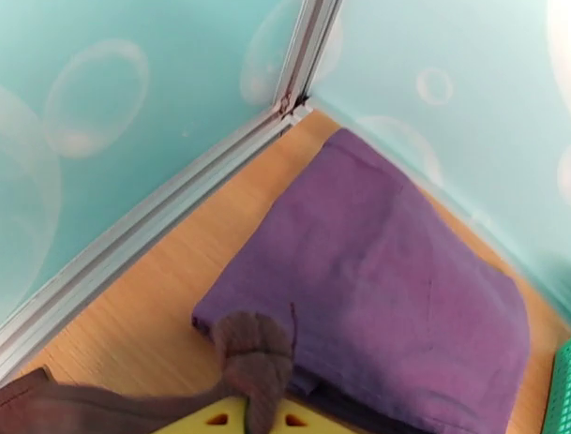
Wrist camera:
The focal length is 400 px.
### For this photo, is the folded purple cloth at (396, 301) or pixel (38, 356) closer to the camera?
pixel (38, 356)

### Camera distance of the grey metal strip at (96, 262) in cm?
36.6 cm

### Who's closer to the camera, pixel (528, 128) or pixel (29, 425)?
pixel (29, 425)

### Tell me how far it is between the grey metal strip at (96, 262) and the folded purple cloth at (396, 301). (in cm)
29.5 cm

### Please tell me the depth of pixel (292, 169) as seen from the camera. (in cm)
43.9 cm

